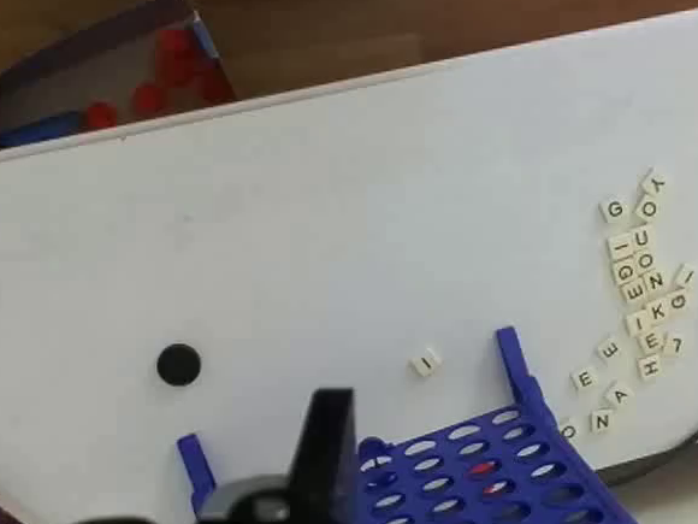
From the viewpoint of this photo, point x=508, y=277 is 698 mm away.
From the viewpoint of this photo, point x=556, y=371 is 721 mm away.
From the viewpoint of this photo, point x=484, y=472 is 588 mm away.
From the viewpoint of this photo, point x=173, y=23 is 1012 mm away.
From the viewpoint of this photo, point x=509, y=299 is 702 mm away.
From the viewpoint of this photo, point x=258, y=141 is 652 mm away.
